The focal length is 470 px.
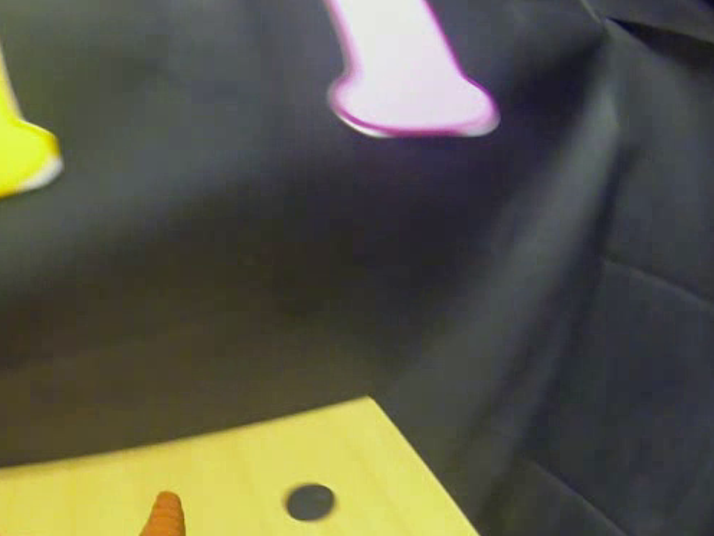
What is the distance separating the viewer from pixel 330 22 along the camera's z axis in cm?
36.7

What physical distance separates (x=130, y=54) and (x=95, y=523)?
494 millimetres

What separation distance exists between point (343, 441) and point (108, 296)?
0.33 m

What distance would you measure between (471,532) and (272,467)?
0.24m

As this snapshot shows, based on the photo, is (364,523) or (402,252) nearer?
(364,523)

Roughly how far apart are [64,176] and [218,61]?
0.528ft

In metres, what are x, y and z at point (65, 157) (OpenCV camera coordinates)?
(-0.202, -0.103, 0.284)

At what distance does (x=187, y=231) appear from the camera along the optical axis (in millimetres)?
355

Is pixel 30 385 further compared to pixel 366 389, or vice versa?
pixel 366 389

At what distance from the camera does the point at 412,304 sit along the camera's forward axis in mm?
532

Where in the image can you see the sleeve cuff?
(161, 519)

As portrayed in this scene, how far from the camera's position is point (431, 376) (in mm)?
605

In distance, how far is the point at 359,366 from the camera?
0.54 metres

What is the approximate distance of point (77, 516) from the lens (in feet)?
1.11

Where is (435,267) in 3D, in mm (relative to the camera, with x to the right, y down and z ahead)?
(90, -4, 522)

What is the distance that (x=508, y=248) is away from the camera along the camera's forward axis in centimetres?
56.9

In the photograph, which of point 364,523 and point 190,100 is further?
point 364,523

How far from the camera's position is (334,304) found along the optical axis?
0.47 m
